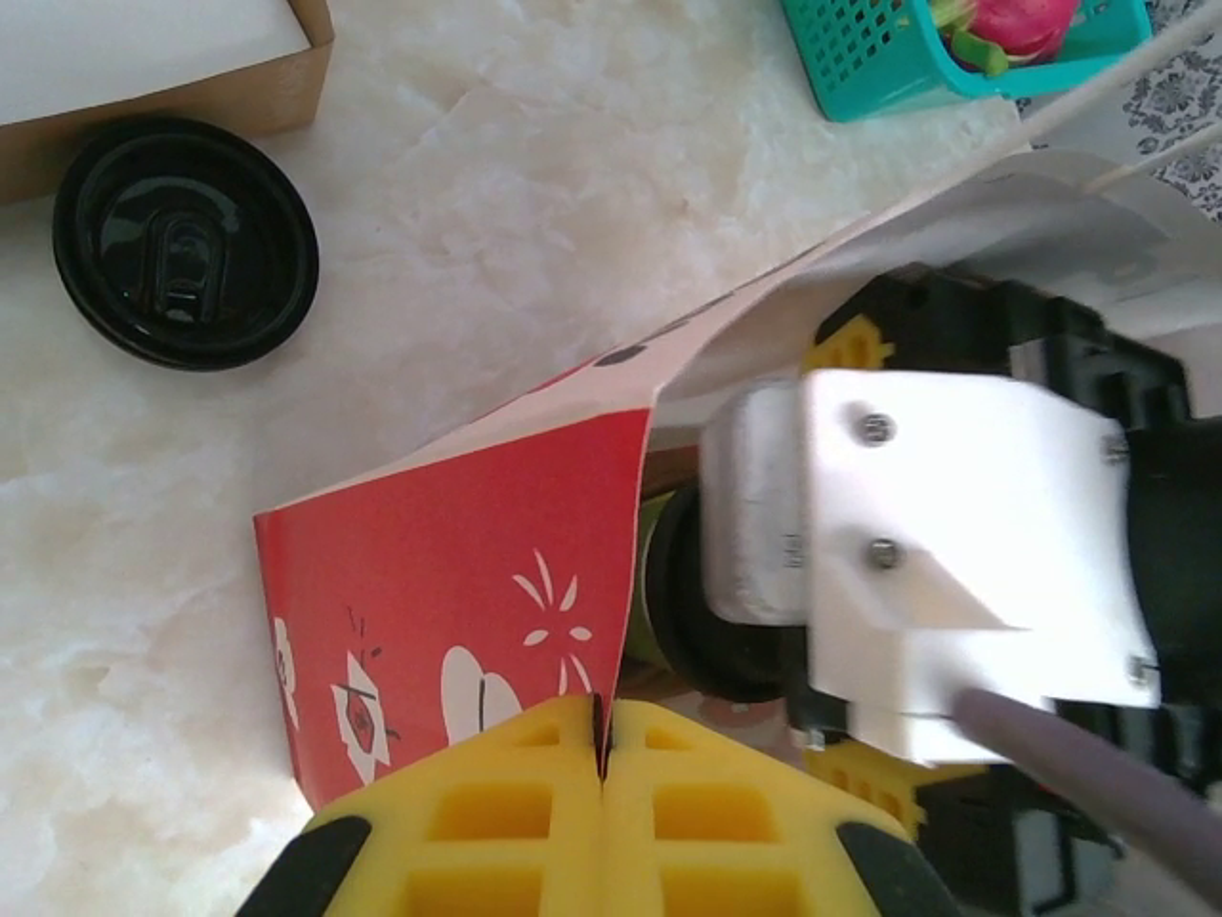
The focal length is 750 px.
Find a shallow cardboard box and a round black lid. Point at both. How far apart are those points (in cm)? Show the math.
Shallow cardboard box: at (153, 58), depth ≈ 27.8 cm
Round black lid: at (186, 241), depth ≈ 28.7 cm
Gap across the image ≈ 6.6 cm
Depth gap = 28.7 - 27.8 = 0.9 cm
Straight-line distance = √(gap across the image² + depth gap²) = √(6.6² + 0.9²) = 6.7 cm
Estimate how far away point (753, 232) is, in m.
0.459
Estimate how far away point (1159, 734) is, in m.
0.147
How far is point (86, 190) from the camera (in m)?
0.256
